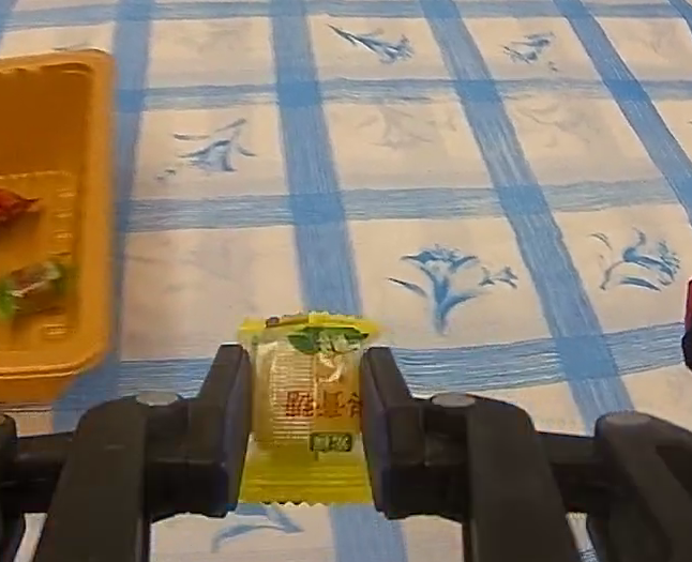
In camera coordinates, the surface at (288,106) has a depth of 0.497 m.
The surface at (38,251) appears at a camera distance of 0.396 m.
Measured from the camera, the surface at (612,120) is 0.511 m away.
